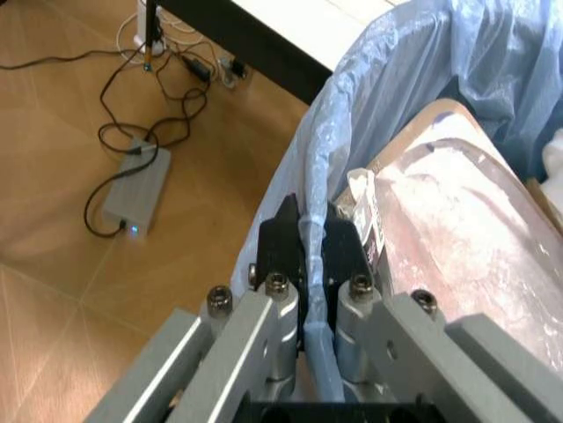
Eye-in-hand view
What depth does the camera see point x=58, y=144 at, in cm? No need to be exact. 93 centimeters
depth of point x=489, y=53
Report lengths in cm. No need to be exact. 16 centimeters
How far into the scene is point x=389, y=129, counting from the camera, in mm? 168 millimeters
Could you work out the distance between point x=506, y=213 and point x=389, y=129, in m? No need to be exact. 0.08 meters
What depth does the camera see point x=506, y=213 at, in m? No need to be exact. 0.16 meters
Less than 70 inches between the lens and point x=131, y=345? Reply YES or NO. YES
